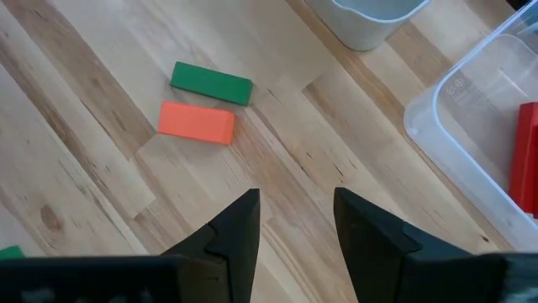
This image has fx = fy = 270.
In the camera's frame, moving the red block @ [524, 178] to where the salmon-pink bar block @ [200, 123] is takes 0.270 metres left, 0.047 metres up and 0.018 metres forward.
In this photo, the way the red block @ [524, 178] must go, left or right, to reach the green block @ [219, 85] is left.
The way the red block @ [524, 178] must go, vertically in the frame, to land at the green block @ [219, 85] is up.
